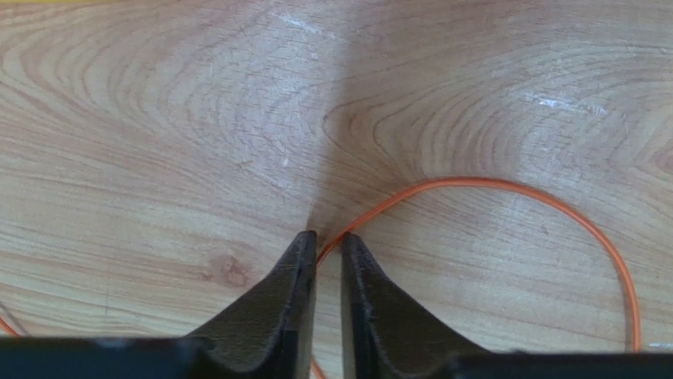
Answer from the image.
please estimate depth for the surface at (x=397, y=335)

0.08 m

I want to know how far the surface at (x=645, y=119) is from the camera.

0.13 m

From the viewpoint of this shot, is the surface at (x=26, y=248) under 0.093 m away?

no

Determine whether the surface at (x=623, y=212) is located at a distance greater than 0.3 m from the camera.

no

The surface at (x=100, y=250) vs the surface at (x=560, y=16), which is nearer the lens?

the surface at (x=560, y=16)

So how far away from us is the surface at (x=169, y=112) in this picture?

0.15 m

